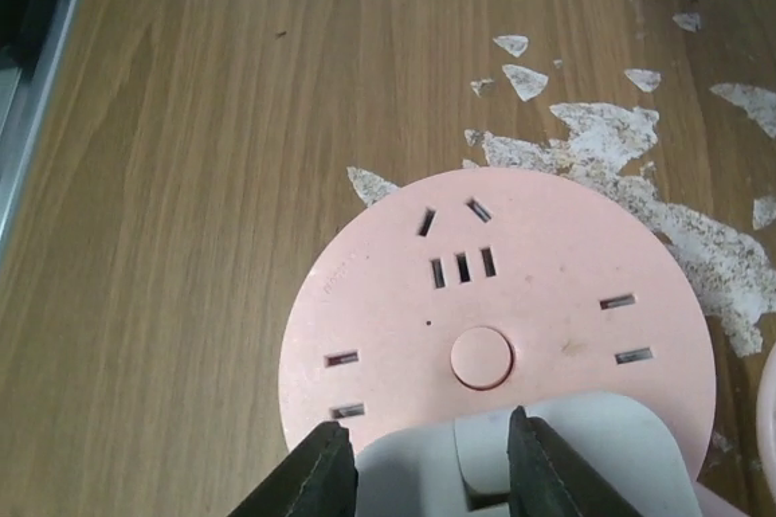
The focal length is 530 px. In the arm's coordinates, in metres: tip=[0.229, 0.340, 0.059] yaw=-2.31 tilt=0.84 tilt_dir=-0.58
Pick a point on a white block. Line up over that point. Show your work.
White block: pixel (414, 509)
Where the gripper would land: (433, 450)
Gap right in the picture ≈ -0.003 m
Gap up in the picture ≈ -0.010 m
Picture right, in the arm's axes = (cos(yaw), sin(yaw)) = (cos(-2.31), sin(-2.31)) = (-0.674, -0.739)
Picture up, in the arm's axes = (-sin(yaw), cos(yaw)) = (0.739, -0.674)
Move = gap right × picture right + gap up × picture up = -0.003 × (-0.674, -0.739) + (-0.010) × (0.739, -0.674) = (-0.005, 0.009) m
Target = tip + move = (0.229, 0.340) + (-0.005, 0.009) = (0.224, 0.349) m
Distance to move = √((-0.005)² + 0.009²) = 0.010 m
Already lined up (within 0.02 m)? 0.010 < 0.02, so yes
